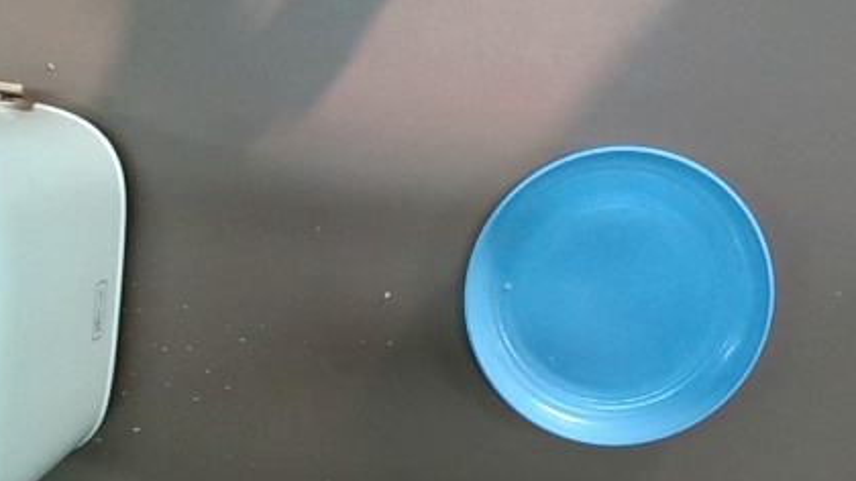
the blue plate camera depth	0.523 m
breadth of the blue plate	0.198 m
